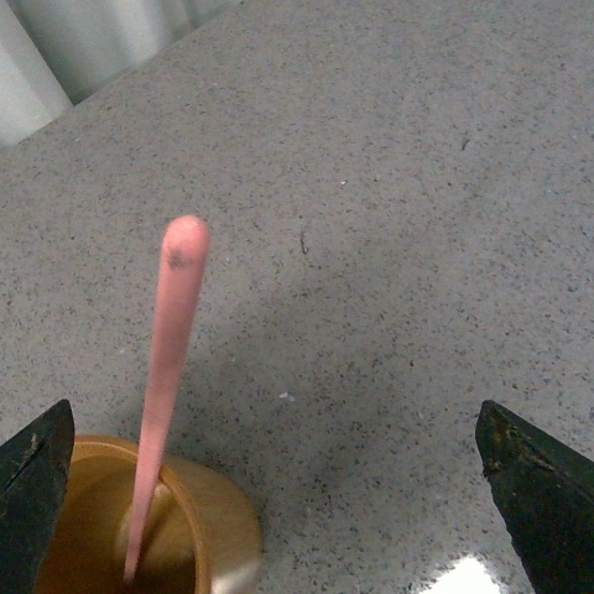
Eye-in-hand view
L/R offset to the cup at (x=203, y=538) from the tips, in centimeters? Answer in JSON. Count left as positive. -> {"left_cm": 1.4}
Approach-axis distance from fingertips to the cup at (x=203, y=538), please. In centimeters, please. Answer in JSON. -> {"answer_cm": 1.0}
